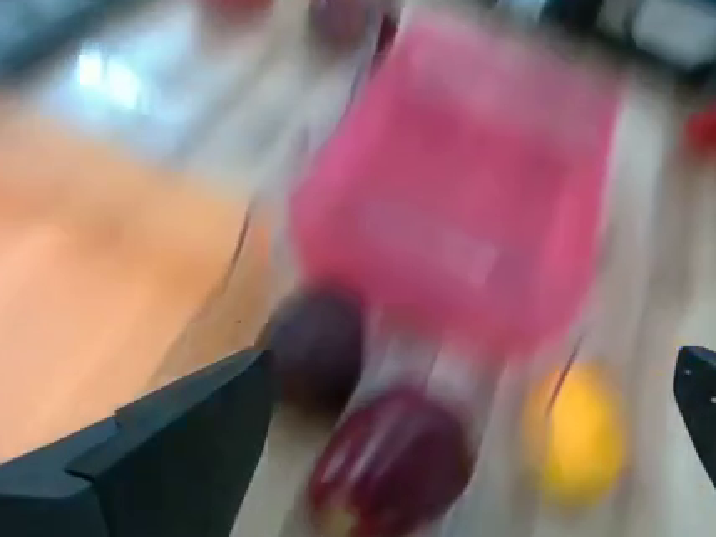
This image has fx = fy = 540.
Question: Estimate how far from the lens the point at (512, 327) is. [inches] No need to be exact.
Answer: Roughly 13 in.

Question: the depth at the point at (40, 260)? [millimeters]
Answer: Roughly 358 mm.

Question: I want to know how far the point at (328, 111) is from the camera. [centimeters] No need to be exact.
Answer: Roughly 47 cm.

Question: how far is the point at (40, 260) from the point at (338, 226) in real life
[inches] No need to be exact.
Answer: Roughly 7 in.

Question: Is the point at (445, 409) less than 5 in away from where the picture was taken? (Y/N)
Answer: N.

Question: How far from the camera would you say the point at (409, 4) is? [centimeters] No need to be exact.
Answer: Roughly 59 cm.

